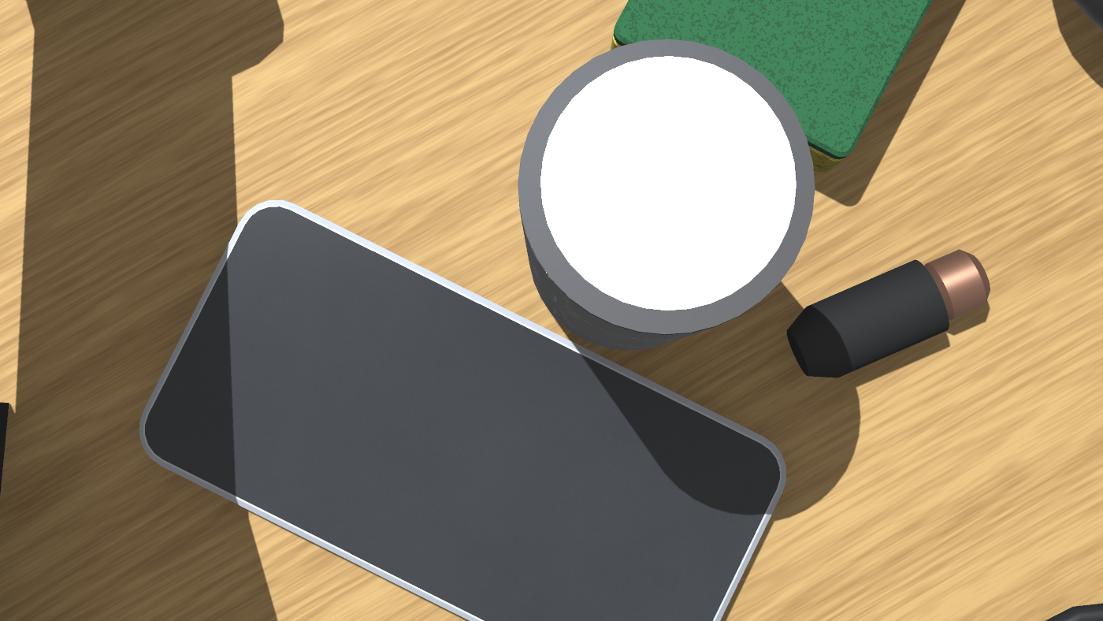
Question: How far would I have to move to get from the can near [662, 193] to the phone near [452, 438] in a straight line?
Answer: 14.2cm

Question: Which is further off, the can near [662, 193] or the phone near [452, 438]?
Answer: the phone

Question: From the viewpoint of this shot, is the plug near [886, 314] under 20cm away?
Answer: nope

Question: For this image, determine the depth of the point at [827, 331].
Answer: 37.1cm

